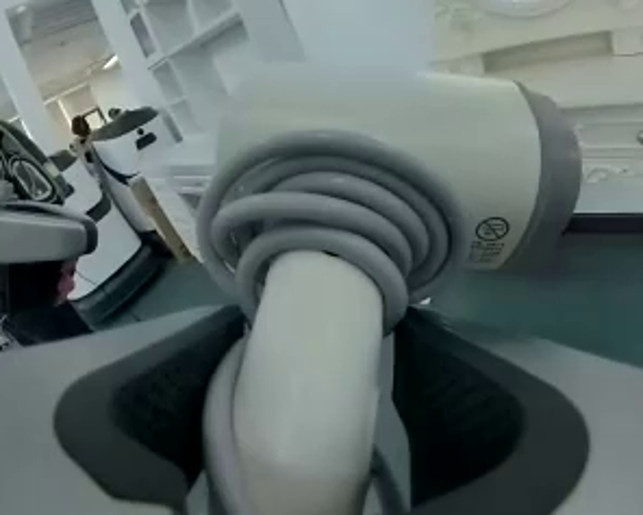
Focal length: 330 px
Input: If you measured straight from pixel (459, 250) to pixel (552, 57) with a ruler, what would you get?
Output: 107.7 cm
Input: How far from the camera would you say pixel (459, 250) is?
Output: 9.2 cm
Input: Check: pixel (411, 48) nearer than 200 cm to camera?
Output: yes
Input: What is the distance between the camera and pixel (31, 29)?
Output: 219.2 cm
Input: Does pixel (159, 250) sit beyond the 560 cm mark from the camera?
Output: no
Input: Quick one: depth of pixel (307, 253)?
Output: 8.5 cm
